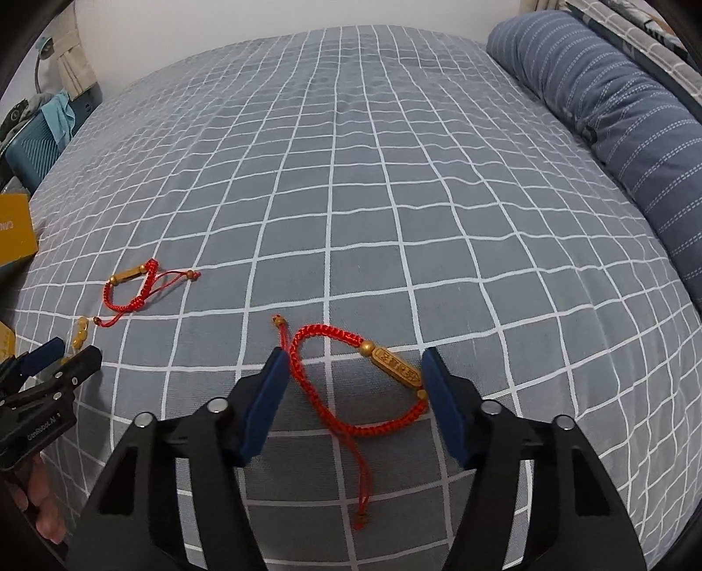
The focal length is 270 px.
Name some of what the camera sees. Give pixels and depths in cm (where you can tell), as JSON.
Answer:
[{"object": "bed", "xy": [395, 176], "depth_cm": 22.6}, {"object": "red bracelet", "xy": [351, 387]}]

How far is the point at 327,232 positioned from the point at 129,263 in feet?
0.582

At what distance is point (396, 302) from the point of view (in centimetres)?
15.3

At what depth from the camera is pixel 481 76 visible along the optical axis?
45.4 cm

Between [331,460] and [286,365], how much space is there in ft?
0.170

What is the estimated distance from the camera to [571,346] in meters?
0.132

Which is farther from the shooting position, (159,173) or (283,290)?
(159,173)

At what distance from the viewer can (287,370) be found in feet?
0.344

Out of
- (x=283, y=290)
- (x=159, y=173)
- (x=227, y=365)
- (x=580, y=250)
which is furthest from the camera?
(x=159, y=173)

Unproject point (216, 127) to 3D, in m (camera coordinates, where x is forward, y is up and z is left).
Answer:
(0.301, 0.227, 0.203)

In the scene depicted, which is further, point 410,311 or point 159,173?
point 159,173

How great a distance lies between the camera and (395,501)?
3.76 inches

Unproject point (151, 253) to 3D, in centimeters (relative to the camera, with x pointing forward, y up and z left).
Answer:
(17.7, 2.7, 17.2)

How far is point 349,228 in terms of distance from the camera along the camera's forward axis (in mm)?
186

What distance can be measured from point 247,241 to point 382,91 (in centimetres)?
36.0

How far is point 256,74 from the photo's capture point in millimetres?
446

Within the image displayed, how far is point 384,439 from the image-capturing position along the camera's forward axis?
113 millimetres

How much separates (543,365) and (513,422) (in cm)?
9.1
